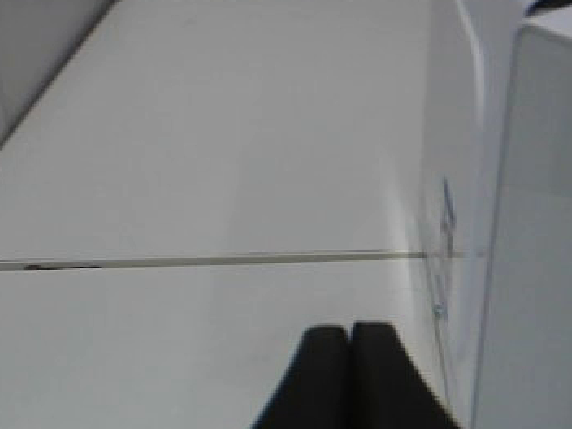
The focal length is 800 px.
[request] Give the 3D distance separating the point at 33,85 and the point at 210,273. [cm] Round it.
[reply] Approximately 35cm.
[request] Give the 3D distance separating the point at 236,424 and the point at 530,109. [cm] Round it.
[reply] Approximately 28cm.
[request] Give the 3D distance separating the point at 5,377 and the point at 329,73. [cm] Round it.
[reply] Approximately 48cm.
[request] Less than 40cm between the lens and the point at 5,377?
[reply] No.
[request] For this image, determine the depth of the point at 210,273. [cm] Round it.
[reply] Approximately 57cm.
